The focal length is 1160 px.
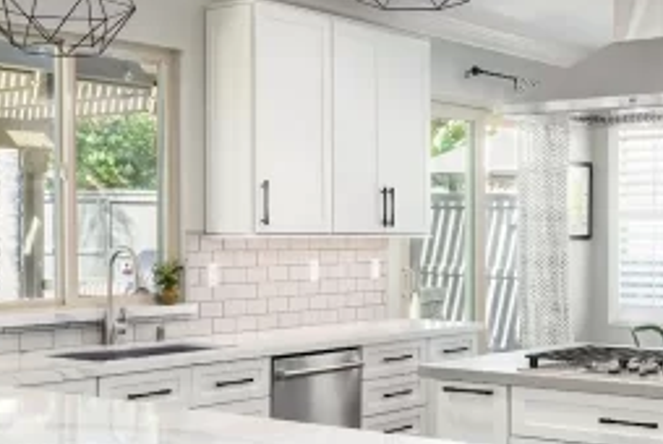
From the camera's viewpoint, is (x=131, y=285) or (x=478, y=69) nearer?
(x=131, y=285)

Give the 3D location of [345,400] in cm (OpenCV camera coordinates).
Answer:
(6, 77, 496)

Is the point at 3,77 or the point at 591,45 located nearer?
the point at 3,77

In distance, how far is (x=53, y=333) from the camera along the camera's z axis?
466cm

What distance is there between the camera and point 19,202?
4.63 m

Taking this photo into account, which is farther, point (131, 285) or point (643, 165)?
point (643, 165)

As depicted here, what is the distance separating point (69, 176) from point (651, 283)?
4.41m

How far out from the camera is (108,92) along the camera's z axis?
494cm

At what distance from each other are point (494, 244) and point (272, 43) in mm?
2666

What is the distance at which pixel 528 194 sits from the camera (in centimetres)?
729

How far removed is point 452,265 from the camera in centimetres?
692

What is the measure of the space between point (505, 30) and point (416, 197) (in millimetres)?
1585

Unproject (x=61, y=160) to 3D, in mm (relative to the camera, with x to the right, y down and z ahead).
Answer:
(-1064, -242, 4744)

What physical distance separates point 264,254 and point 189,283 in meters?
0.49

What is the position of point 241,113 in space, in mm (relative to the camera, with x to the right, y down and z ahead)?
(-378, -462, 5030)

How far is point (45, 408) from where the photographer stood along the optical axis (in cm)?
282

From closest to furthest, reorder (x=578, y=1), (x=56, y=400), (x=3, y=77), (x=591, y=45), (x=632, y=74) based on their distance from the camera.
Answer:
(x=56, y=400)
(x=632, y=74)
(x=3, y=77)
(x=578, y=1)
(x=591, y=45)

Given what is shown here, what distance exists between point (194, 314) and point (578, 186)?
366cm

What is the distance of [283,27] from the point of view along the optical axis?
514 centimetres

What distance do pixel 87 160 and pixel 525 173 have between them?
3.31m

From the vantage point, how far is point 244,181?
16.5ft

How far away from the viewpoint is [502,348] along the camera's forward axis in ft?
23.8

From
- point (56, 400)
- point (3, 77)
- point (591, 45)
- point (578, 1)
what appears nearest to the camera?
point (56, 400)
